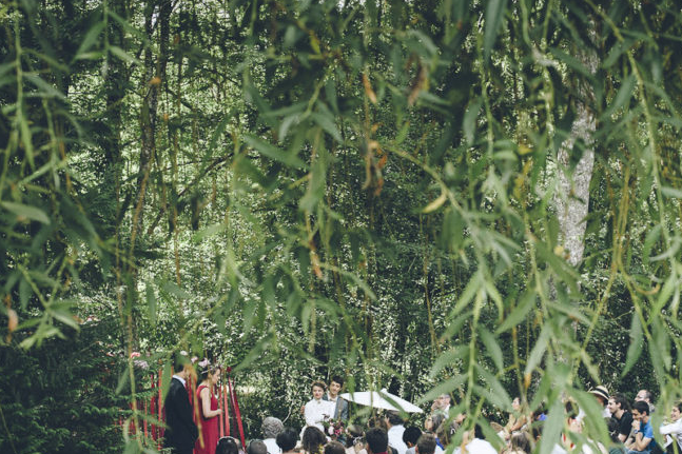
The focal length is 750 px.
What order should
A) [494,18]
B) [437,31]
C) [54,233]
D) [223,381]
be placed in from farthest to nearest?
1. [223,381]
2. [437,31]
3. [54,233]
4. [494,18]

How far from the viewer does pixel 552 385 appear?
116 cm

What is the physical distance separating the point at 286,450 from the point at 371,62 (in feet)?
13.1

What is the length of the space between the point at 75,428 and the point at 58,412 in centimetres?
14

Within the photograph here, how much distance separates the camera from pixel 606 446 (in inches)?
41.7

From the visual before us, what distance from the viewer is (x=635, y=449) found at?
8133mm

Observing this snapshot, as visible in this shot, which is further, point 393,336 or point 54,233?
point 393,336

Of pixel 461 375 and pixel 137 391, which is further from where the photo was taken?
pixel 137 391

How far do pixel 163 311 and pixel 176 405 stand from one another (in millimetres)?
4447

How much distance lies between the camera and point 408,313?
11.2 m

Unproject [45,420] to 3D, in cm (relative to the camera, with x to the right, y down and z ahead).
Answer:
(-154, 101, 395)

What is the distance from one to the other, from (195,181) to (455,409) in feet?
2.52

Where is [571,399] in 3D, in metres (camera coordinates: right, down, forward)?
(0.36, 0.27, 1.14)

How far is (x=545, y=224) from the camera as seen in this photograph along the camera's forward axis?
4.61 feet

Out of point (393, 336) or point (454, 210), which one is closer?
point (454, 210)

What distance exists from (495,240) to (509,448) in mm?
4321

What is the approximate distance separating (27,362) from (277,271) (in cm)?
288

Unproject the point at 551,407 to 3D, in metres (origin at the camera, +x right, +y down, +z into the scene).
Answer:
(0.31, 0.26, 1.08)

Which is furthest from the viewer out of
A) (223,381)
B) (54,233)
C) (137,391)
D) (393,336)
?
(393,336)

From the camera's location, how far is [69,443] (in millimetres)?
4013

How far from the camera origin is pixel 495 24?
1150 mm

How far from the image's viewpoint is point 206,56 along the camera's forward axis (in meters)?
1.48

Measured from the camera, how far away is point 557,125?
1.37 m
